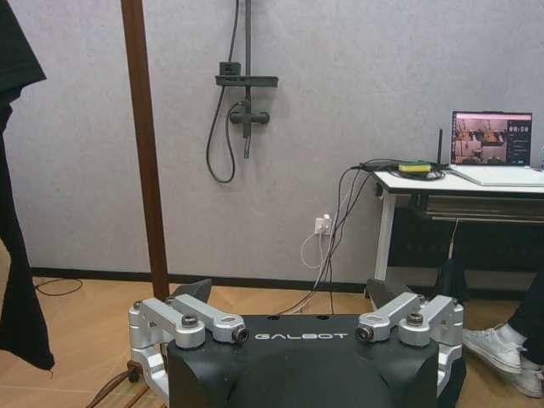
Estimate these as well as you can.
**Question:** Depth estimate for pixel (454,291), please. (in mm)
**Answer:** roughly 1154 mm

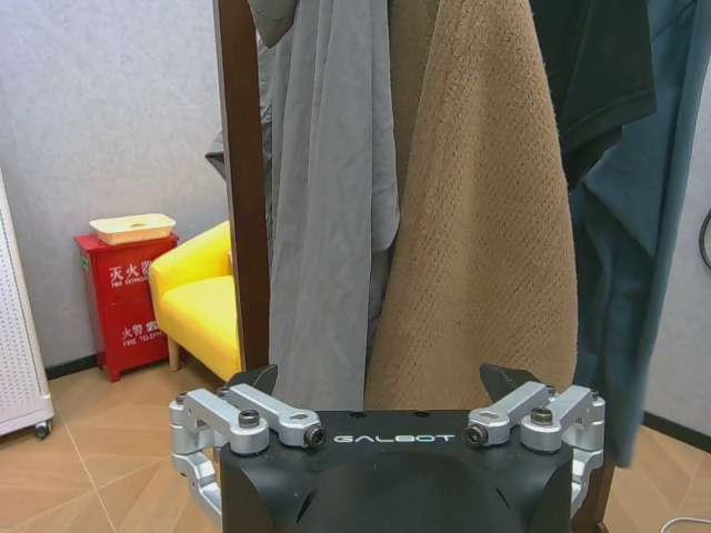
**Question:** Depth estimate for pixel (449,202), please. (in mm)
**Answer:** roughly 302 mm

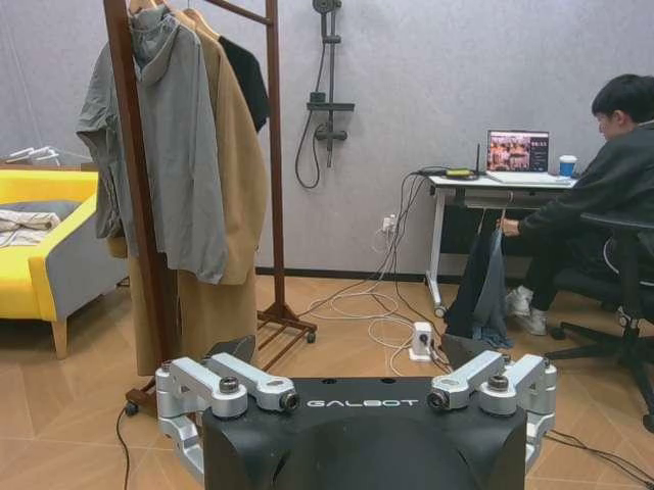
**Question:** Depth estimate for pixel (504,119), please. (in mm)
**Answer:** roughly 2362 mm

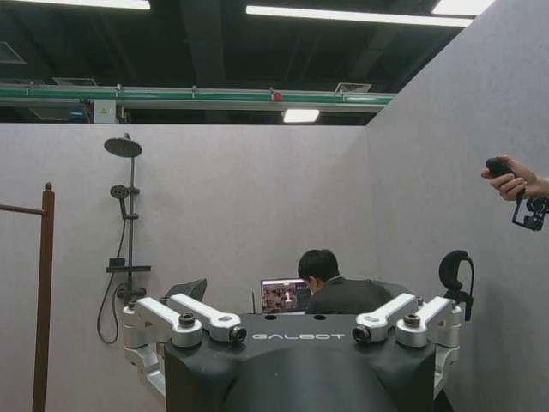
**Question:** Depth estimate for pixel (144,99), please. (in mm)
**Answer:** roughly 4180 mm

